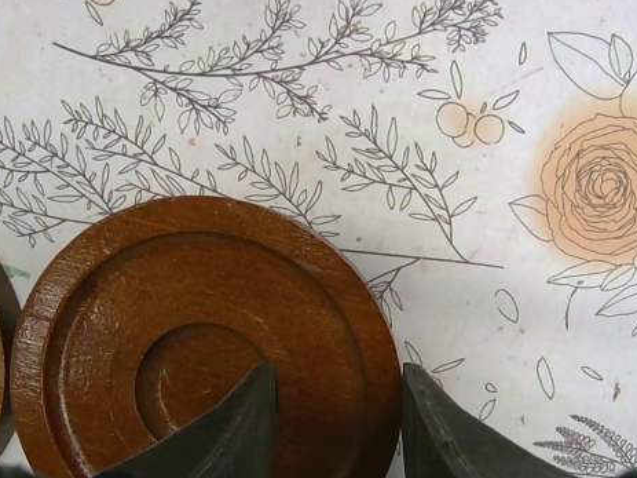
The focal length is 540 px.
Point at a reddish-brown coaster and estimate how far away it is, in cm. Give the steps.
Location: (150, 316)
Opposite edges: (34, 288), (394, 447)
Span in pixels = √((394 − 34)² + (447 − 288)²) = 394 px
Real span ≈ 10.6 cm
Depth = focal length × real span ÷ span in pixels = 540 × 10.6 ÷ 394 = 14.5 cm
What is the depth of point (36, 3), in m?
0.15
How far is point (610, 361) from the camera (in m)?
0.16
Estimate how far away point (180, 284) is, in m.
0.15
